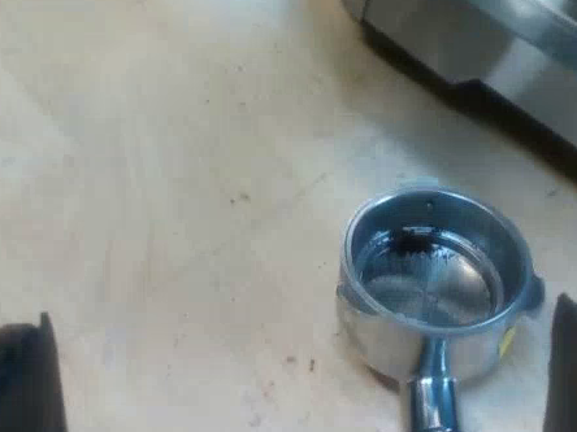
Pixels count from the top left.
<question>Is the holder at (435, 284) less than 10 centimetres away from where the picture was taken?</question>
<answer>Nope.</answer>
<question>Looking at this photo, is the spot at (68, 97) or the spot at (233, 222) farther from where the picture was taken?</question>
<answer>The spot at (68, 97).</answer>
<question>Distance of the spot at (539, 197) from camera < 40 centimetres?</question>
<answer>Yep.</answer>
<question>Please report the distance between the lens and the spot at (207, 249).</question>
<answer>29.8 centimetres.</answer>
<question>Estimate depth: the spot at (441, 336).</question>
<answer>22.8 centimetres.</answer>
<question>I need to know if the spot at (511, 134) is closer than 67 centimetres to the camera.</question>
<answer>Yep.</answer>
<question>what depth is the spot at (12, 131) at</question>
<answer>34.2 centimetres.</answer>
